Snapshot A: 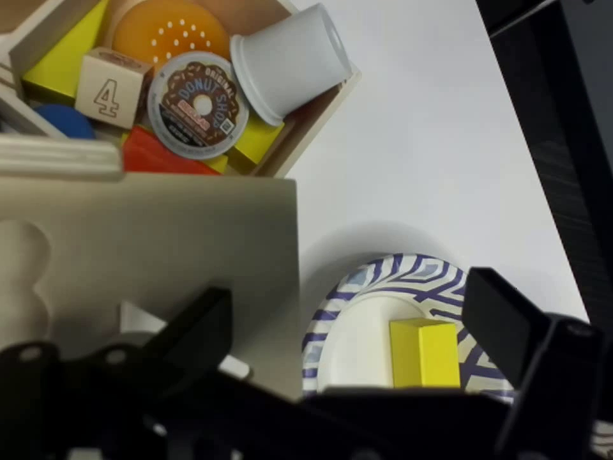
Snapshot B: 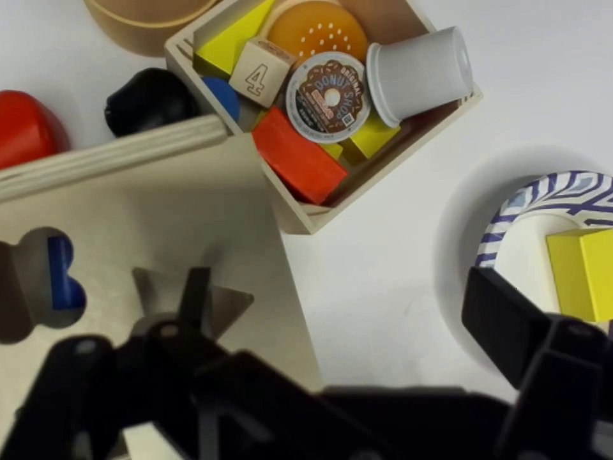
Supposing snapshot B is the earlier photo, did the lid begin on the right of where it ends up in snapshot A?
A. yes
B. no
A. yes
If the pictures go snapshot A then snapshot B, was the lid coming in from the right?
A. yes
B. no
B. no
